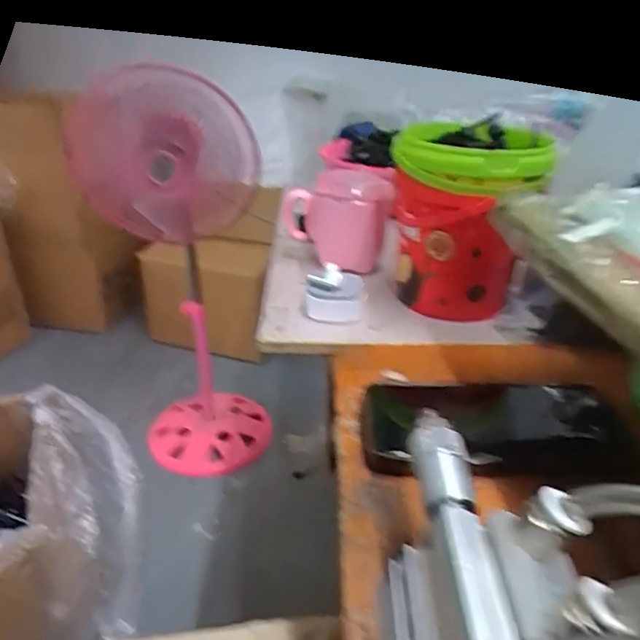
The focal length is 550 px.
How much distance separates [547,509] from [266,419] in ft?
4.30

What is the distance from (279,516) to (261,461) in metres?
0.14

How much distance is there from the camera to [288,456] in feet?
4.48

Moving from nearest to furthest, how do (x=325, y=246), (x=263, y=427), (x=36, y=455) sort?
(x=325, y=246)
(x=36, y=455)
(x=263, y=427)

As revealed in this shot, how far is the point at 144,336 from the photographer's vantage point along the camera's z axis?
1852mm

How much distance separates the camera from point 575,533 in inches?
6.56

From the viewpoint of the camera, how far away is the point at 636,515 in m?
0.15

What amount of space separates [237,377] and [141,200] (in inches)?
31.50

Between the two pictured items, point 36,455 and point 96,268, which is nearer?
point 36,455

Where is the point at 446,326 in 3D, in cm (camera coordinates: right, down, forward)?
(11.7, 0.6, 50.6)

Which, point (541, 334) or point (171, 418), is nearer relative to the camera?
point (541, 334)

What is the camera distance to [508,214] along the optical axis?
1.183 feet

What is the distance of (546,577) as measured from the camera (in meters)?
0.17

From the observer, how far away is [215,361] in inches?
68.04

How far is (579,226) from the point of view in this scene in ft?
0.97

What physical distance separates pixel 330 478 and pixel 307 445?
17.5cm

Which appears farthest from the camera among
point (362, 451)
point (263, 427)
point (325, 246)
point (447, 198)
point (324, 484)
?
point (263, 427)

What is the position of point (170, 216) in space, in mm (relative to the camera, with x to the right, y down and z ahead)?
(-276, -192, 1009)

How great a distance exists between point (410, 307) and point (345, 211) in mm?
125

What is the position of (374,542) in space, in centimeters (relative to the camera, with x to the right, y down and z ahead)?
(2.8, 11.4, 27.8)

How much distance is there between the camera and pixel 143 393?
6.029 feet

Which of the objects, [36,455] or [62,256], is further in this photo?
[62,256]

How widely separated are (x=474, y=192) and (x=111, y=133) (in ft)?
2.66
